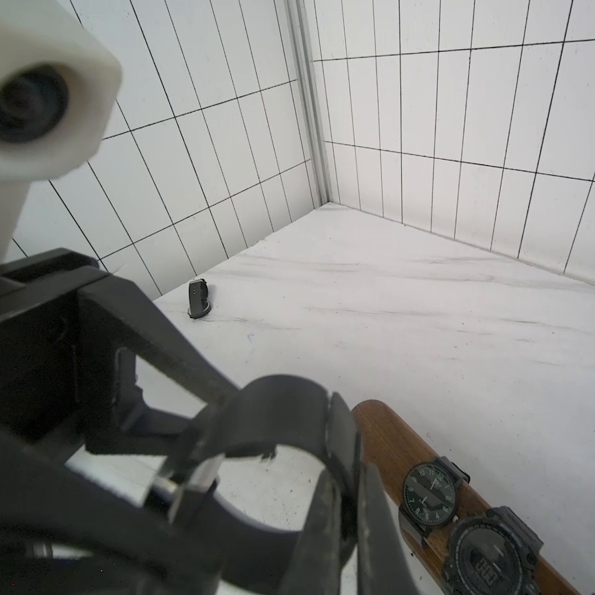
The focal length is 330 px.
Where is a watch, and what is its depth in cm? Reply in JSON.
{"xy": [494, 544], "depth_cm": 21.4}
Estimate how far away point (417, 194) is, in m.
0.708
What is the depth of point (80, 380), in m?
0.125
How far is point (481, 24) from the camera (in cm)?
49.0
